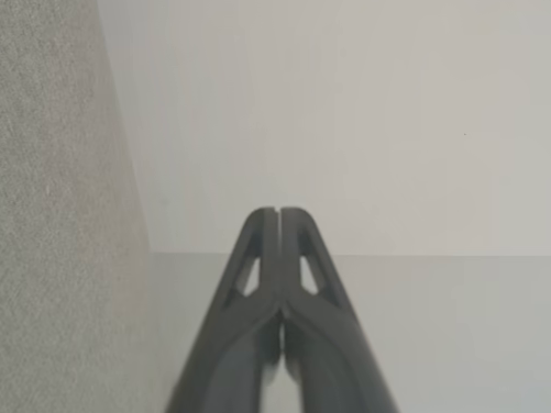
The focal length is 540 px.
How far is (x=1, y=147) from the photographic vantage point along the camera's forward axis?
23.9cm

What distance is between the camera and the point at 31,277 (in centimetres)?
27.3

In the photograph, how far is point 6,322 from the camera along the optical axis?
0.250 m

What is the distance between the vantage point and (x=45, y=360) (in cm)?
29.5

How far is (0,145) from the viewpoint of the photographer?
0.779ft
